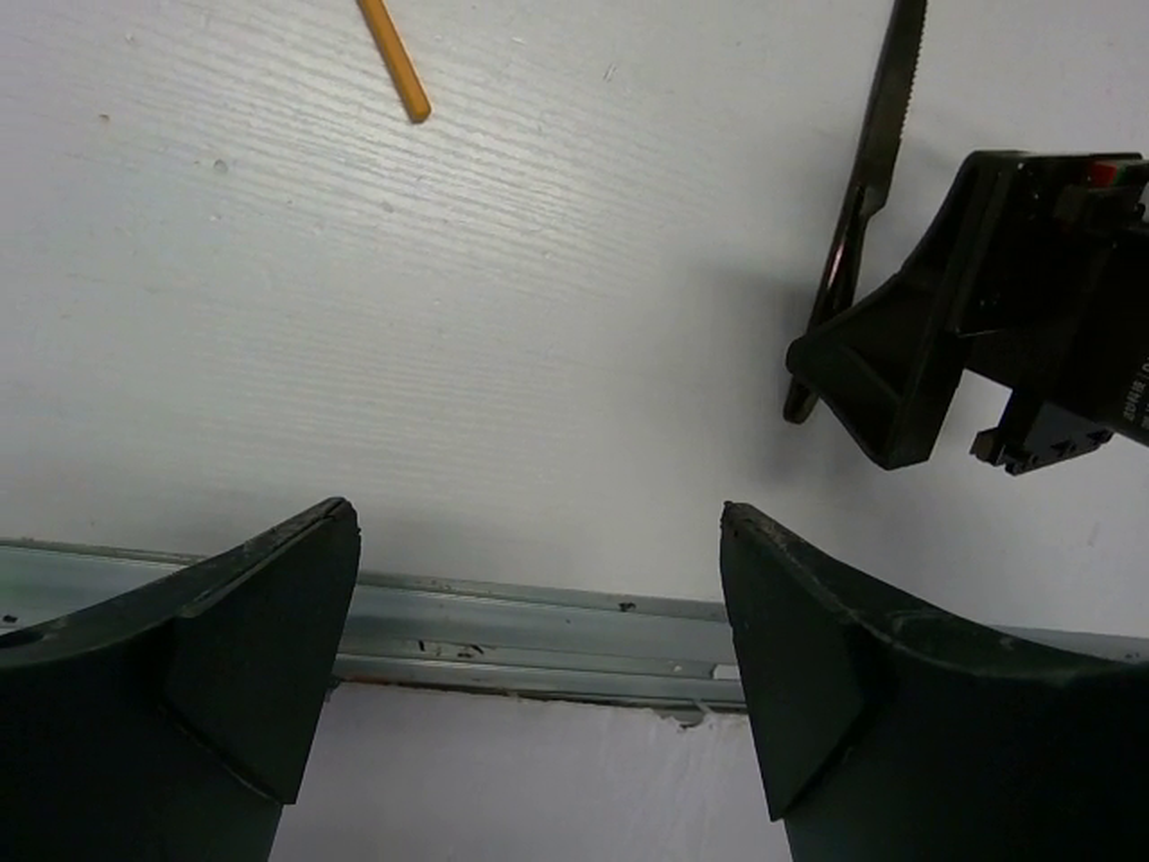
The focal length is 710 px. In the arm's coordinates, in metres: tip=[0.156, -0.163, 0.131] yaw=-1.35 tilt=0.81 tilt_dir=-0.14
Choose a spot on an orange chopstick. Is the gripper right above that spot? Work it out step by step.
Orange chopstick: at (395, 69)
Where the gripper would land: (431, 439)
Error right in the picture ≈ -0.011 m
Error up in the picture ≈ 0.129 m
Picture right, in the arm's axes = (cos(yaw), sin(yaw)) = (cos(-1.35), sin(-1.35)) = (0.219, -0.976)
Picture up, in the arm's axes = (-sin(yaw), cos(yaw)) = (0.976, 0.219)
Move = error right × picture right + error up × picture up = -0.011 × (0.219, -0.976) + 0.129 × (0.976, 0.219) = (0.123, 0.039) m
New position = tip + move = (0.156, -0.163) + (0.123, 0.039) = (0.279, -0.124) m
Distance to move = √(0.123² + 0.039²) = 0.129 m
Lined up (within 0.02 m)? 0.129 ≥ 0.02, so no
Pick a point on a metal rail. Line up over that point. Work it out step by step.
Metal rail: at (539, 629)
Where the gripper would land: (431, 439)
Error right in the picture ≈ 0.043 m
Error up in the picture ≈ -0.082 m
Picture right, in the arm's axes = (cos(yaw), sin(yaw)) = (cos(-1.35), sin(-1.35)) = (0.219, -0.976)
Picture up, in the arm's axes = (-sin(yaw), cos(yaw)) = (0.976, 0.219)
Move = error right × picture right + error up × picture up = 0.043 × (0.219, -0.976) + (-0.082) × (0.976, 0.219) = (-0.071, -0.060) m
New position = tip + move = (0.156, -0.163) + (-0.071, -0.060) = (0.085, -0.223) m
Distance to move = √((-0.071)² + (-0.060)²) = 0.093 m
Lined up before the move (within 0.02 m)? 0.093 ≥ 0.02, so no
